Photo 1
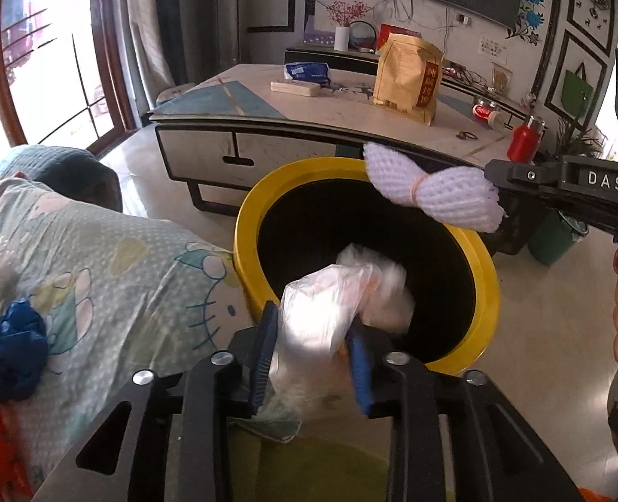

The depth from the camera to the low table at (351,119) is 627 mm.
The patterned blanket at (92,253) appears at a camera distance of 151 mm.
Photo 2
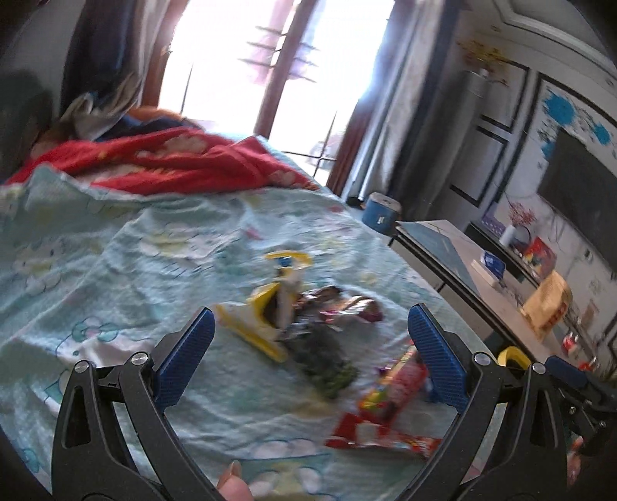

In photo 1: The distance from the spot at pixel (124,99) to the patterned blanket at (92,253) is 1992 mm.
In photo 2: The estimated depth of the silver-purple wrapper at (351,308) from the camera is 245 mm.
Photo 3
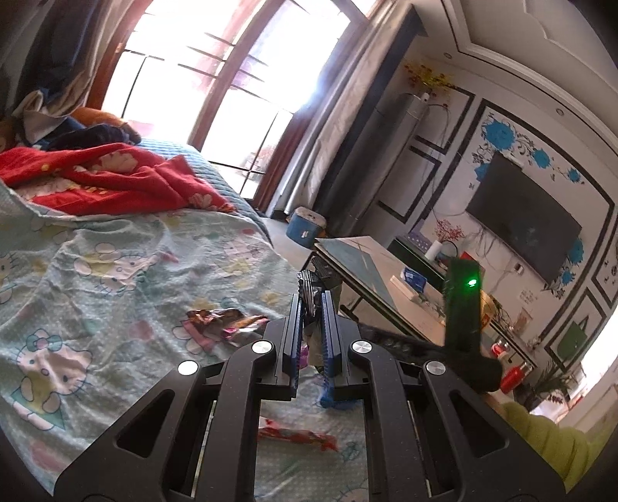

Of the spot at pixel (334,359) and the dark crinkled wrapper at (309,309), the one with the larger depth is the dark crinkled wrapper at (309,309).
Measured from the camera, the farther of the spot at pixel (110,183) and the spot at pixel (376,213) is the spot at pixel (376,213).
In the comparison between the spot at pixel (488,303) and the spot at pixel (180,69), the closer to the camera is the spot at pixel (488,303).
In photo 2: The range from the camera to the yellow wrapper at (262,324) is 196 mm.
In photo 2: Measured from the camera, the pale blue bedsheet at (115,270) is 188 mm away.
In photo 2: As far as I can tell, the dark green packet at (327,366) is 179 mm from the camera.
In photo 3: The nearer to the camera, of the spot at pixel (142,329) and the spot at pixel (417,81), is the spot at pixel (142,329).
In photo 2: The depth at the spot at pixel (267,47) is 1138 mm.
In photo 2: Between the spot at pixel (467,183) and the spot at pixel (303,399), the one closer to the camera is the spot at pixel (303,399).
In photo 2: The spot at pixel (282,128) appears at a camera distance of 1629 mm.
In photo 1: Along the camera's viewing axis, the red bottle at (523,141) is 539 mm out.
